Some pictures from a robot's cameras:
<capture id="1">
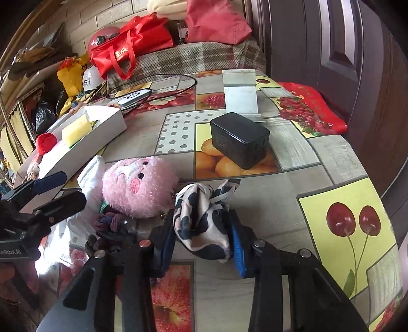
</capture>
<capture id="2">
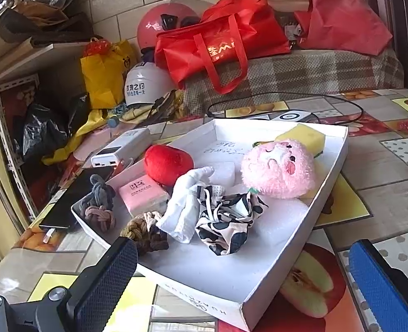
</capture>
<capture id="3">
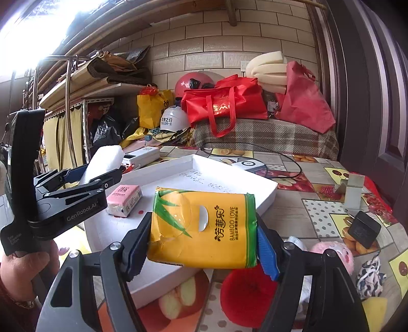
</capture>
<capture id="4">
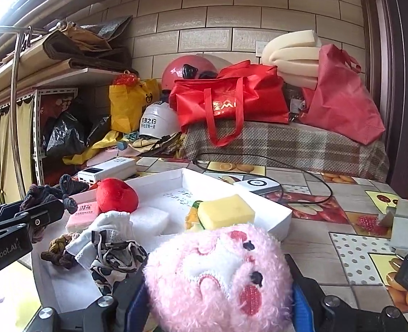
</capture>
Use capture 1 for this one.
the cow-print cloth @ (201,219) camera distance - 0.095 metres.
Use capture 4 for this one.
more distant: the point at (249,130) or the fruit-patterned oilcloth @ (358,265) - The point at (249,130).
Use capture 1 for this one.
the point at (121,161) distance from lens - 0.140 metres.
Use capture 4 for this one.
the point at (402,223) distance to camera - 0.235 metres.
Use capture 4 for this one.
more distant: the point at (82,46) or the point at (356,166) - The point at (82,46).
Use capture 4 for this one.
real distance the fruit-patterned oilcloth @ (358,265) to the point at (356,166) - 0.486 metres.
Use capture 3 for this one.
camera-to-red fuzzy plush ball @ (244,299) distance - 0.093 metres.
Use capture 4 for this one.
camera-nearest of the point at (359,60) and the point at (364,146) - The point at (364,146).
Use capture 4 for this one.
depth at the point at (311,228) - 0.305 metres.
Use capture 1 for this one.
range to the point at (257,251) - 0.071 metres.
